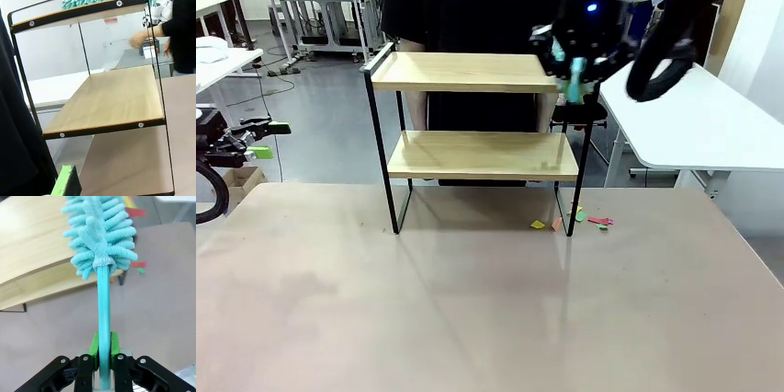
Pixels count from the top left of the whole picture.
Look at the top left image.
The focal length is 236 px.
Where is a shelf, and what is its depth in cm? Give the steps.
Location: (109, 100)
Edges: (61, 108), (159, 93)
Apparent size = √((159 - 61)² + (108 - 93)²) = 99 px
Actual size ≈ 19.6 cm
Depth = focal length × actual size / apparent size = 236 × 19.6 / 99 = 46.7 cm
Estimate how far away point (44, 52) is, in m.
2.397
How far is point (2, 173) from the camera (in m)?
0.511
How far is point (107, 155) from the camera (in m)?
0.571
